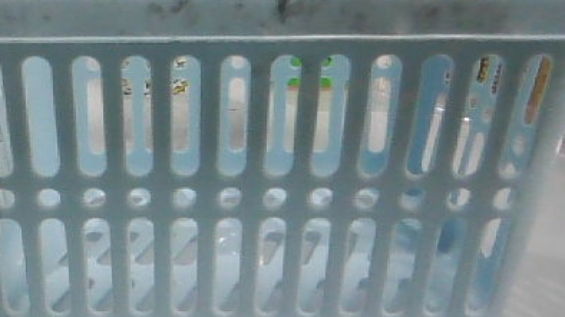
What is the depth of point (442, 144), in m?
0.284
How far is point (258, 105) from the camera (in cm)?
27.5
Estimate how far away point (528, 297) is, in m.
0.381
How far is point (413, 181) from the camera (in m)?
0.292
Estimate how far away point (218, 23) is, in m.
0.241
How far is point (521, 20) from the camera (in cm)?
24.1
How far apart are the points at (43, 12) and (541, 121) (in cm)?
19.9
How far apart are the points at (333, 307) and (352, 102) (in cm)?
10.3
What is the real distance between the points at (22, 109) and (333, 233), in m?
0.140
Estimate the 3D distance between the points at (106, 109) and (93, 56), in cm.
2.3
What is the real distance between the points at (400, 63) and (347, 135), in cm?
3.4
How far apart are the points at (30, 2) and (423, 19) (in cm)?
13.4
